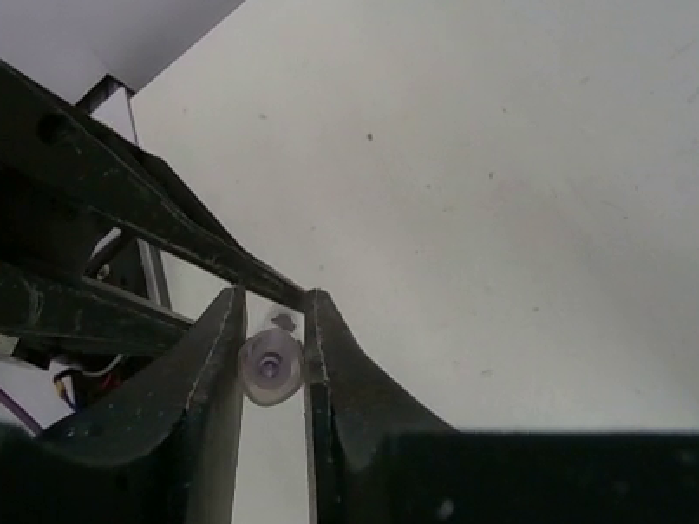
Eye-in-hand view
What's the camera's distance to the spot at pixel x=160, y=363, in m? Approx. 0.099 metres.
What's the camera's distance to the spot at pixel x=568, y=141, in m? Approx. 0.417 metres.
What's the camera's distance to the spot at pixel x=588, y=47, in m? Approx. 0.434 metres.
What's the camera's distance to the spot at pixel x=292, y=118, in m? Approx. 0.554 metres.
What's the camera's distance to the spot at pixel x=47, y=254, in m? Approx. 0.199 metres.
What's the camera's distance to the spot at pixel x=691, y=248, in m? Approx. 0.358 metres.
